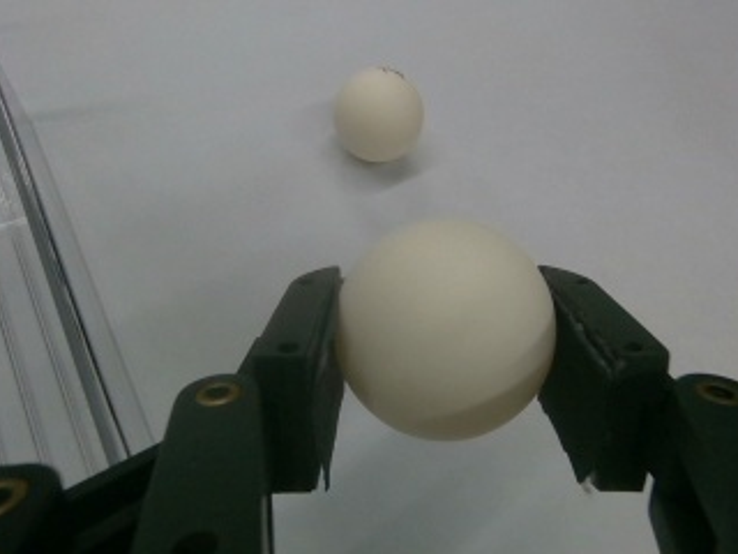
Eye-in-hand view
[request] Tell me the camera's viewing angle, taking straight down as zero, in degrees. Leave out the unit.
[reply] 32
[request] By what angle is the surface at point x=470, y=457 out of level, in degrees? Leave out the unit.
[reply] 0
